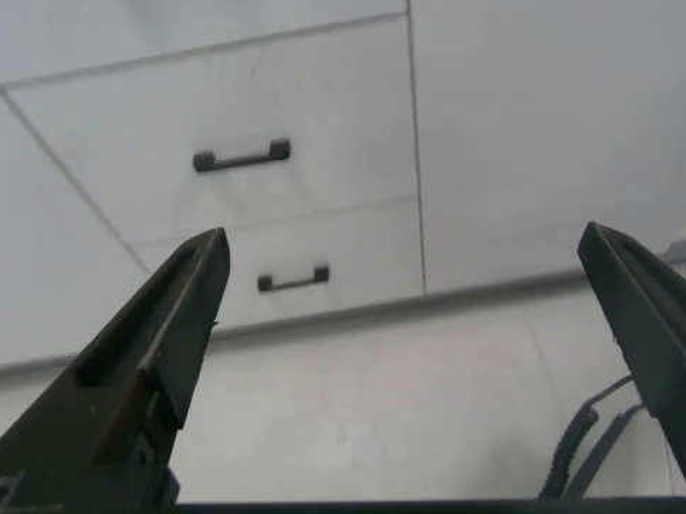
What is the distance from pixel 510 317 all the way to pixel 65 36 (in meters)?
0.733

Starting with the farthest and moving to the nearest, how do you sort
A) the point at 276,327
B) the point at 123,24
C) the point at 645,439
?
the point at 276,327 > the point at 645,439 > the point at 123,24

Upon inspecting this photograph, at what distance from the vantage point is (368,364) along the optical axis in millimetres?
803

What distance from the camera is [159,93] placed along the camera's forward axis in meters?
0.462

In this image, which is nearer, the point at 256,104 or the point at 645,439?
the point at 256,104

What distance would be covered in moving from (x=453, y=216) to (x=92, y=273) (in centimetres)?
48.8

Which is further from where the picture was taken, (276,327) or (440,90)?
(276,327)

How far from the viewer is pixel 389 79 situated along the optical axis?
464mm

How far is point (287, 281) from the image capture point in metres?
0.691

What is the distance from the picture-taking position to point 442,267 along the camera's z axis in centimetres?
69.5

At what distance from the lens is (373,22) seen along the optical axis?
1.388 feet

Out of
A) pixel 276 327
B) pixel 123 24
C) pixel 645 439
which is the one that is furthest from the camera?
pixel 276 327

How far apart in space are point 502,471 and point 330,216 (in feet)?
1.480

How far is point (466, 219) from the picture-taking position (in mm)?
622

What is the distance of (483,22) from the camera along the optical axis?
42.7 centimetres

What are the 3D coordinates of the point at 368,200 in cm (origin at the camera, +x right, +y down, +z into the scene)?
(3.1, -7.0, 58.4)

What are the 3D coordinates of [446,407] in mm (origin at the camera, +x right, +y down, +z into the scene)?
(166, 241, 739)

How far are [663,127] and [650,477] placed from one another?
1.597ft

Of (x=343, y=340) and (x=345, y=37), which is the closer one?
(x=345, y=37)

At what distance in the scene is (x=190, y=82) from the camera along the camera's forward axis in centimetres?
45.5

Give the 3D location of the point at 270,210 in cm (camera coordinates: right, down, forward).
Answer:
(-8.8, -5.7, 58.5)

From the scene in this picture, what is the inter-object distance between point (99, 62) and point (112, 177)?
135 millimetres

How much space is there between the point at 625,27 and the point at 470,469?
596 millimetres
